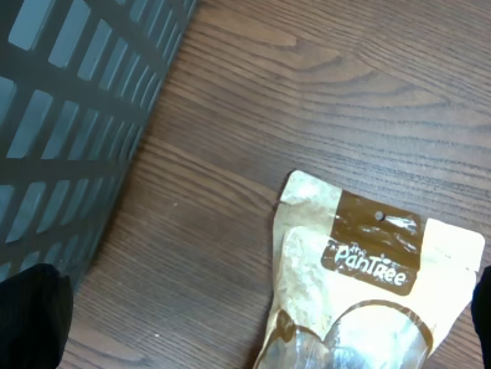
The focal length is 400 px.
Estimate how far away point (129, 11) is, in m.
0.193
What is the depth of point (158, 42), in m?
0.256
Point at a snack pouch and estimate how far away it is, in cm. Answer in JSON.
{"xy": [376, 265], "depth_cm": 30.0}
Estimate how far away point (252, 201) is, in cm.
32.6
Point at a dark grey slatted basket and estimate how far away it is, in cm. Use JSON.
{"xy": [26, 14], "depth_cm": 12.3}
